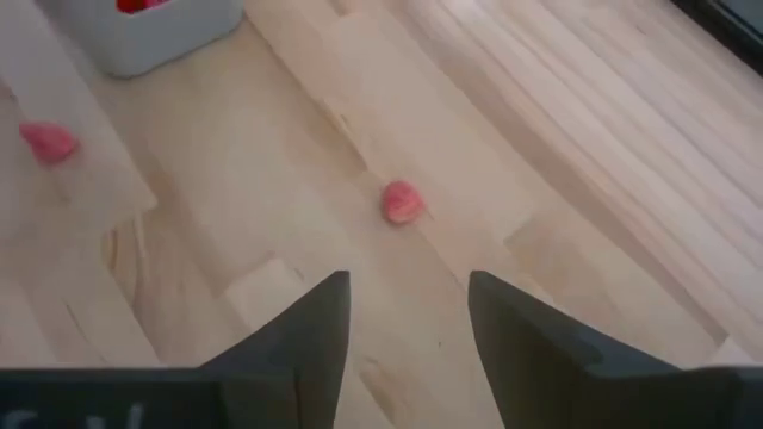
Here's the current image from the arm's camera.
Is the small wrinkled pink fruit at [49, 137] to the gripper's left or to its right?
Left
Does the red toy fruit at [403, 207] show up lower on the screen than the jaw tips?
No
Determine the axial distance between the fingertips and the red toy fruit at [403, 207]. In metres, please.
Approximately 0.158 metres
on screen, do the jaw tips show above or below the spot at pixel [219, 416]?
Above
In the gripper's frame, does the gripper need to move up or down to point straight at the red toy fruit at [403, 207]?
Down
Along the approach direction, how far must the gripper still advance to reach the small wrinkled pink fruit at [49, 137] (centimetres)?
Approximately 17.0 centimetres
